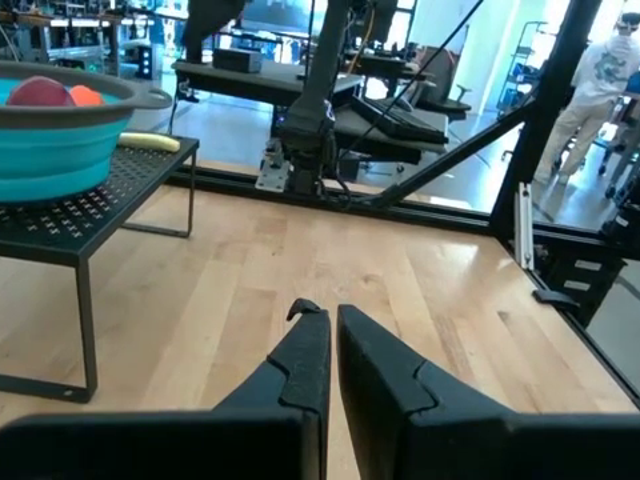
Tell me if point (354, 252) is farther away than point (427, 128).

no

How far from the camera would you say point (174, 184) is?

I'd estimate 74.8 cm.

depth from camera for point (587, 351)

Depth: 51.6 cm.

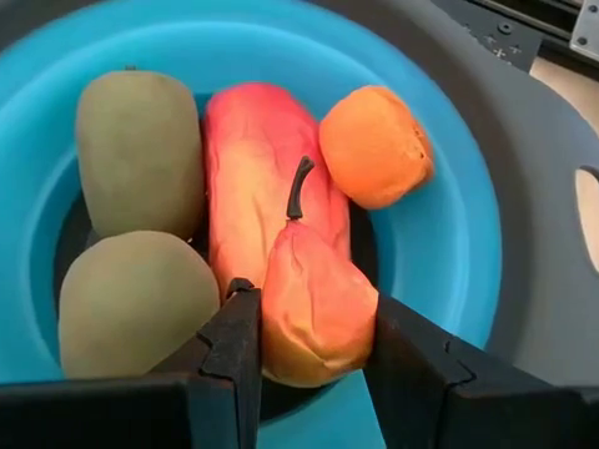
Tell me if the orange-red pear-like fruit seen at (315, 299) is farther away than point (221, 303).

no

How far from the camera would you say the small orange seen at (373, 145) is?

I'd estimate 13.3 cm.

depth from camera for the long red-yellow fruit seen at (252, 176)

Depth: 13.6 cm.

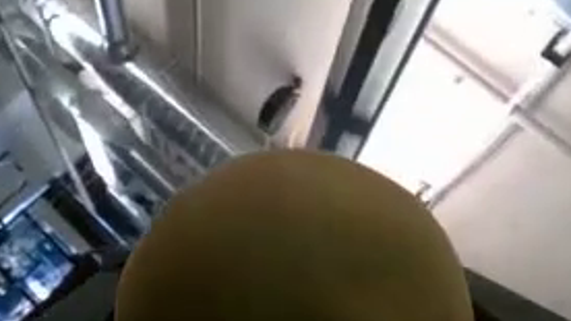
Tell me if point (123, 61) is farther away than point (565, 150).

yes

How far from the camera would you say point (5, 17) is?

I'd estimate 487.4 cm.

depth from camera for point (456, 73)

Depth: 294.0 cm.

